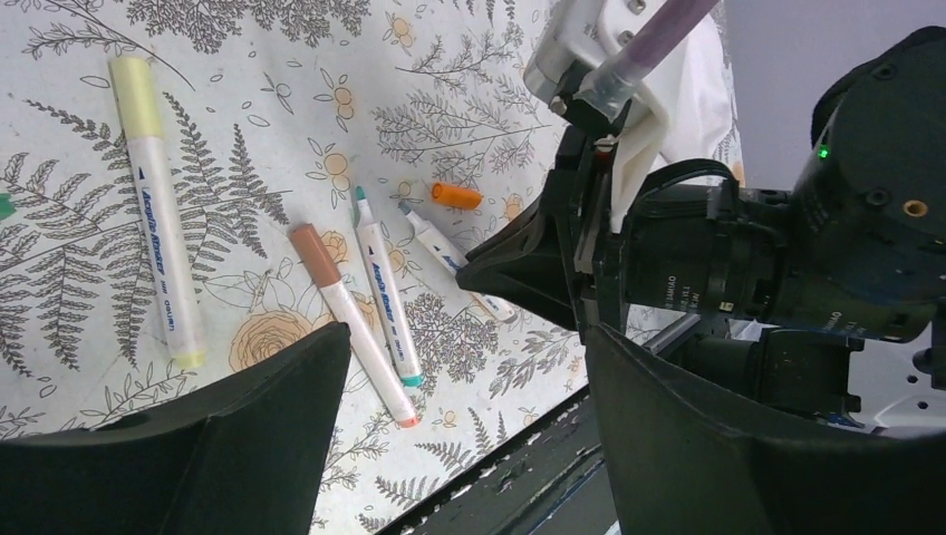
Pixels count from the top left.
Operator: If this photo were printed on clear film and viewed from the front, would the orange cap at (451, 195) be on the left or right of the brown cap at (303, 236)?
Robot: right
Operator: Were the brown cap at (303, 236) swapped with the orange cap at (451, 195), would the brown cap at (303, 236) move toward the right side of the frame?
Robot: yes
